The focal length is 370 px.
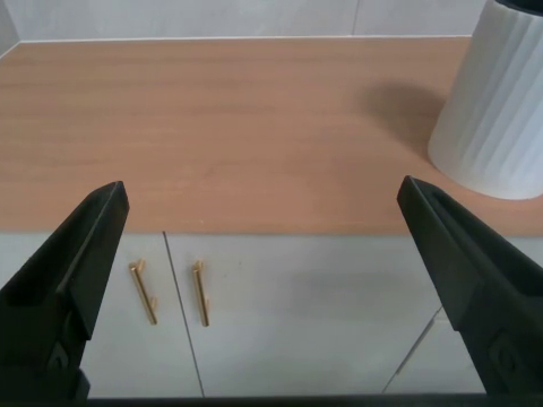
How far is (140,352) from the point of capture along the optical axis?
2.391 feet

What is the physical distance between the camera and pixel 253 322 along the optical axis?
0.634 m

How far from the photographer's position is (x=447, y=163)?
50.2 cm

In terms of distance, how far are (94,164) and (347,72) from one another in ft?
1.693

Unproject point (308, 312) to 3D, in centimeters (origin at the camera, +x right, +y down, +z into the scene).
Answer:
(5.9, 18.0, 61.3)

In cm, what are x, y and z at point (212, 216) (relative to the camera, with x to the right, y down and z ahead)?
(-7.0, 1.6, 43.1)

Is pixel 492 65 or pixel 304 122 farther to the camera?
pixel 304 122

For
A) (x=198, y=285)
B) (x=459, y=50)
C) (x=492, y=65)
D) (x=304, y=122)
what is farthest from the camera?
(x=459, y=50)

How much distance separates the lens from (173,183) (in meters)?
0.471

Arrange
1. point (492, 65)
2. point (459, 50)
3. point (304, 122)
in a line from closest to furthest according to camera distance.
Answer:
point (492, 65), point (304, 122), point (459, 50)

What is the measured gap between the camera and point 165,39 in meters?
0.868

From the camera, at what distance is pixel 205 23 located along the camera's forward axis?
2.786 feet

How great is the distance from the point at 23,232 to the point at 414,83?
700mm

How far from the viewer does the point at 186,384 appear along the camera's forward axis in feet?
2.884

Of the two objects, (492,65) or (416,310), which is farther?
(416,310)

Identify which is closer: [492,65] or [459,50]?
[492,65]

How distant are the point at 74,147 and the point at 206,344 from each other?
43.1cm

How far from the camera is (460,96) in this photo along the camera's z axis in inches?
18.23

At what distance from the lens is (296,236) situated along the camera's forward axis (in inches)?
18.05

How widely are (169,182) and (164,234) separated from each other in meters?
0.070

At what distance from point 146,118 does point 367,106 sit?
1.221 ft

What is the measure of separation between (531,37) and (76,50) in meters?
0.833

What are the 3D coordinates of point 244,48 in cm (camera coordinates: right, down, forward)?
(-6.1, -35.1, 83.6)
